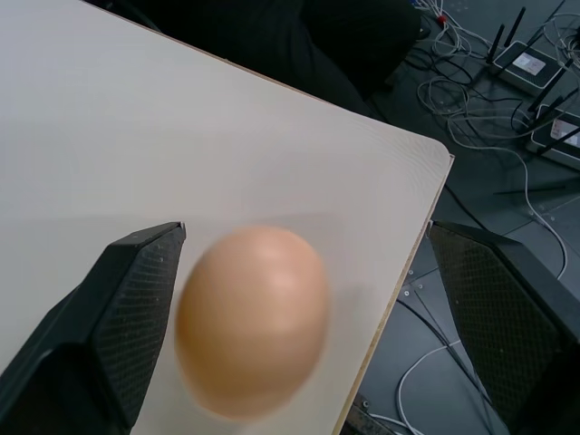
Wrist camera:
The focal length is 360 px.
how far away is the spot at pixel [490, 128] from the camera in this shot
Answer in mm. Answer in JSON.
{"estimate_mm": 1082}

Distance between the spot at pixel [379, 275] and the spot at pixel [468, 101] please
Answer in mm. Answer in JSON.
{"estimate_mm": 1199}

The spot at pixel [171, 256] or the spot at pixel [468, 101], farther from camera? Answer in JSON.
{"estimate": "spot at pixel [468, 101]"}

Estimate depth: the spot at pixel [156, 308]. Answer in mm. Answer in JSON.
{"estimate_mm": 79}

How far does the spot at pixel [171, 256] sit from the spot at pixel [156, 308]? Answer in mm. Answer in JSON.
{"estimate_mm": 17}

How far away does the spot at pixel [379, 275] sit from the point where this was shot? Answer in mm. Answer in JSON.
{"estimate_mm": 141}

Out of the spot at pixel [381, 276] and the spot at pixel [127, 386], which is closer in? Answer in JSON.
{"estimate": "spot at pixel [127, 386]"}

